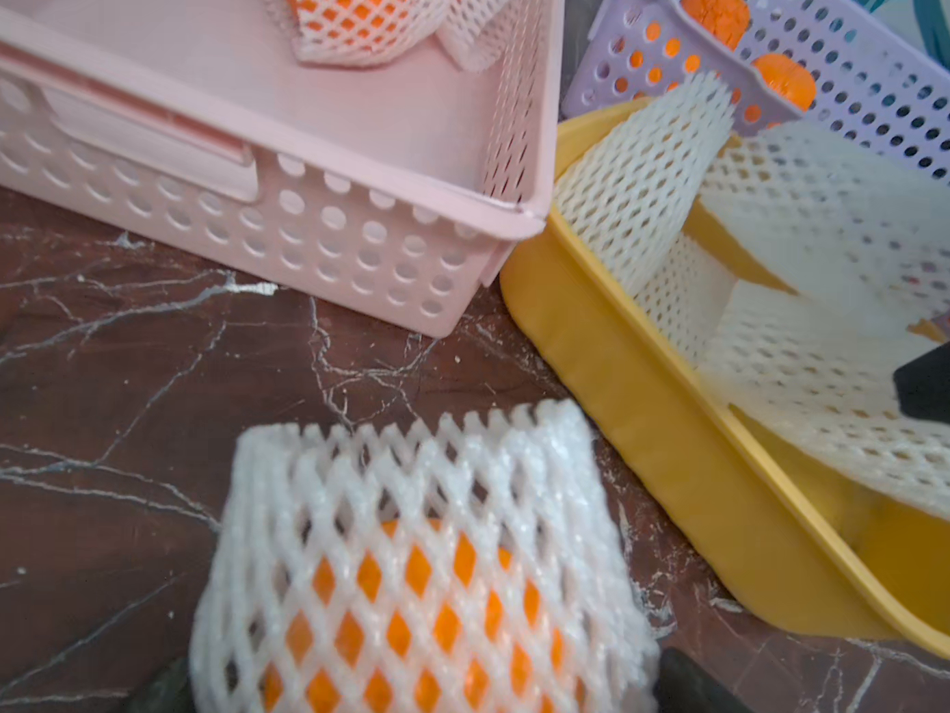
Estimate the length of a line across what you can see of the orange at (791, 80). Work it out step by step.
True size ~ 5.4 cm
Opposite edges: (759, 57), (814, 97)
Size in the image = sqrt((814 - 759)**2 + (97 - 57)**2) = 68 px
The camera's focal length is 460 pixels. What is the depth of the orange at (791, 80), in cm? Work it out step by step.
Distance from the camera = focal length * true size / size in the image = 460 * 5.4 / 68 = 36.5 cm
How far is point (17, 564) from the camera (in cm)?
14.0
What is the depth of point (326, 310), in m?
0.209
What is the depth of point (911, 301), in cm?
18.8
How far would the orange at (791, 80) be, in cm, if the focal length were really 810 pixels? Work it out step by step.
Distance from the camera = focal length * true size / size in the image = 810 * 5.4 / 68 = 64.3 cm
